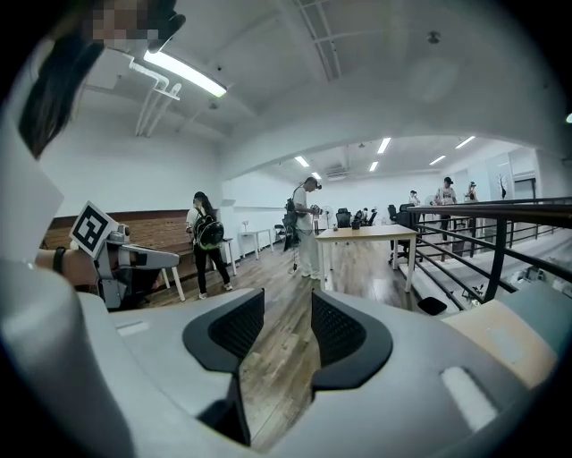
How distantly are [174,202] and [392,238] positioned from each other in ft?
11.08

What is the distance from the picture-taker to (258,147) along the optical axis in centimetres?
238.6

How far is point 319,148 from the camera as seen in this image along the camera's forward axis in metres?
2.02

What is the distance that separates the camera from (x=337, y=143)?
1.83 m

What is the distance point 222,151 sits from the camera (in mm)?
2854

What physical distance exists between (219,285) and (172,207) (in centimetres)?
166.6

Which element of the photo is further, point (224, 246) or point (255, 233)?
point (255, 233)

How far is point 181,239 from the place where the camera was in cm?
220.5

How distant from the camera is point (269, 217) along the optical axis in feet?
14.79

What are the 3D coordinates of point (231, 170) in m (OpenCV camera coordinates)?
(-1.203, -1.182, 2.751)

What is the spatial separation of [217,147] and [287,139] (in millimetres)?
1943

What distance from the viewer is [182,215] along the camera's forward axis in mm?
2235

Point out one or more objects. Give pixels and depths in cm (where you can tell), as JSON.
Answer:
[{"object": "folder", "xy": [500, 341]}, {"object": "wooden table", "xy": [366, 235], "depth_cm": 135.2}]

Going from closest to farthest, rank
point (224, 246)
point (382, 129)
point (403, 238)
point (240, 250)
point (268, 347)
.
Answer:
point (268, 347), point (403, 238), point (382, 129), point (224, 246), point (240, 250)

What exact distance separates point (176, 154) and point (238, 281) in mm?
2721

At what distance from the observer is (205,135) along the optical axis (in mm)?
2478

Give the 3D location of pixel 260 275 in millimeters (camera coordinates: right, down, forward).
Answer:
(-480, 964, 2399)

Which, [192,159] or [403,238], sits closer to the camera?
[403,238]
